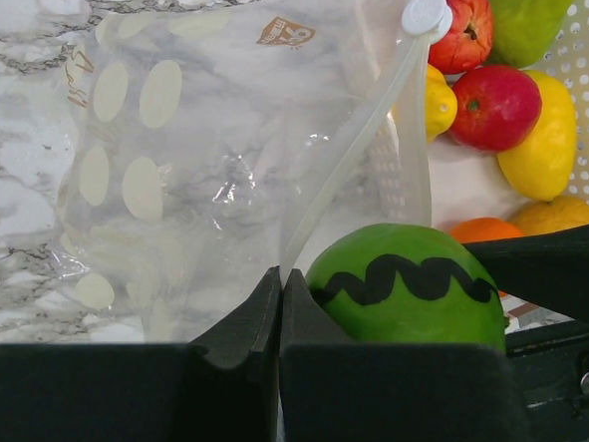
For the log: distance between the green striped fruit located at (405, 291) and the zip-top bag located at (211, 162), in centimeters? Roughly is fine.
25 centimetres

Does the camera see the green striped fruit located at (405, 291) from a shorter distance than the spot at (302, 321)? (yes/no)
No

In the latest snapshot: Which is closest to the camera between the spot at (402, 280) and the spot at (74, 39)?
The spot at (402, 280)

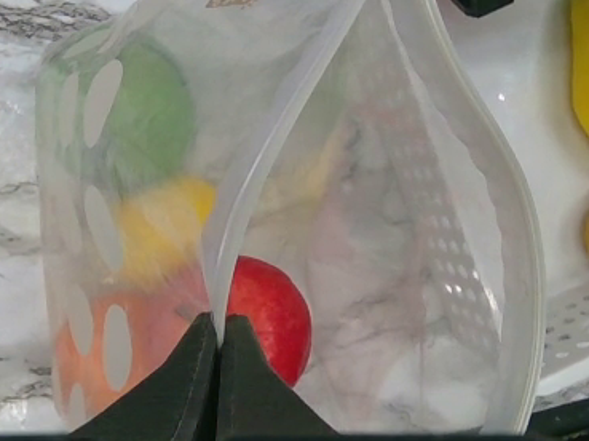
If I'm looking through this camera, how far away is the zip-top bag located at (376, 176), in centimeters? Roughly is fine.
40 centimetres

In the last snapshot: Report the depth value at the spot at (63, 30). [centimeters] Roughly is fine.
35 centimetres

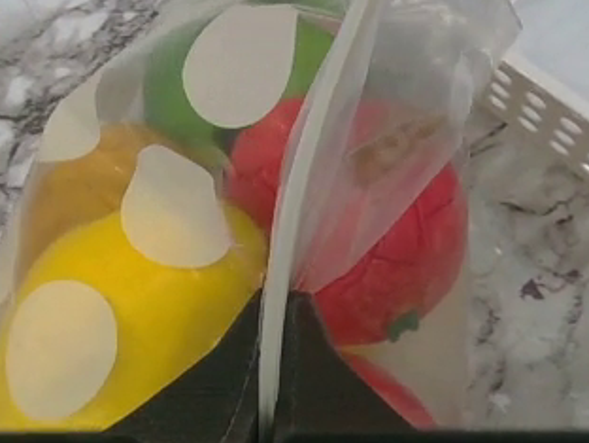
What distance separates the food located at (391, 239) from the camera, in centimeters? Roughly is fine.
18 centimetres

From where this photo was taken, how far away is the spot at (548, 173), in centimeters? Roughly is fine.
31 centimetres

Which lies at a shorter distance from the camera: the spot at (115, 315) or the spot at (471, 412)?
The spot at (115, 315)

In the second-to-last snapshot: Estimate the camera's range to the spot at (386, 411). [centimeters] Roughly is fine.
41 centimetres

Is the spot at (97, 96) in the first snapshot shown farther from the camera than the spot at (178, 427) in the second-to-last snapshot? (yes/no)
Yes

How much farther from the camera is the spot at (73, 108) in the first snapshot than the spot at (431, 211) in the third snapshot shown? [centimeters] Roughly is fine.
13 centimetres

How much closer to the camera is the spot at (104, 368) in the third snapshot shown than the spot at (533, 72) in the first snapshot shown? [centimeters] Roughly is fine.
20 centimetres

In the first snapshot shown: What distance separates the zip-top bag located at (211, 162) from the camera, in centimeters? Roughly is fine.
34 centimetres

